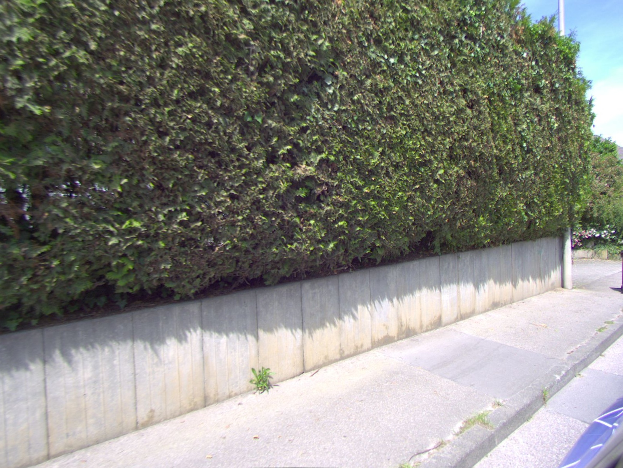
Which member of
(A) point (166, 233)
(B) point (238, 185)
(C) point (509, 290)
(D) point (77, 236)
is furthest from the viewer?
(C) point (509, 290)

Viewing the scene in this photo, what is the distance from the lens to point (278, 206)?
9.80 feet

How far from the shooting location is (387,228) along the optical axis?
4055mm

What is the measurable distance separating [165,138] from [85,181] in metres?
0.51

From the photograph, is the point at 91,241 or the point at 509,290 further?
the point at 509,290

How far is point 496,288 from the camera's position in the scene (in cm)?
638

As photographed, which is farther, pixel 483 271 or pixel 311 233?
pixel 483 271

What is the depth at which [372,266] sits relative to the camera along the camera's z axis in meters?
4.26

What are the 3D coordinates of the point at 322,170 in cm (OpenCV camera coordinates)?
(9, -52, 327)

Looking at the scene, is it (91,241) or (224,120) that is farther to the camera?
(224,120)

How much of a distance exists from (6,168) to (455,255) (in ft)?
16.5

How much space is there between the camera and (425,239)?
5494 millimetres

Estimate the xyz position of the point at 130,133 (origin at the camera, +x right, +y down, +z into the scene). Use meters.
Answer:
(-1.05, -0.56, 2.20)

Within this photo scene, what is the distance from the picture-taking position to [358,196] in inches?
144

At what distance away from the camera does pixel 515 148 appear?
5.68m

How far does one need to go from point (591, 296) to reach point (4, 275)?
9181mm

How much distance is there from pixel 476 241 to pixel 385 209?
2.49m

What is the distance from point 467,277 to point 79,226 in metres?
5.03

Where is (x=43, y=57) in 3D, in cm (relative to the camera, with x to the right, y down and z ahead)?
(-132, -83, 184)

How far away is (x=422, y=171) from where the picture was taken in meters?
4.27

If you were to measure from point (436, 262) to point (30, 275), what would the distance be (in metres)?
4.38

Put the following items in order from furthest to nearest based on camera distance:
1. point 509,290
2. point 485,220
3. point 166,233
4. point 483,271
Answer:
point 509,290 → point 483,271 → point 485,220 → point 166,233

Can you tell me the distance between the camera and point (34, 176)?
1970 millimetres
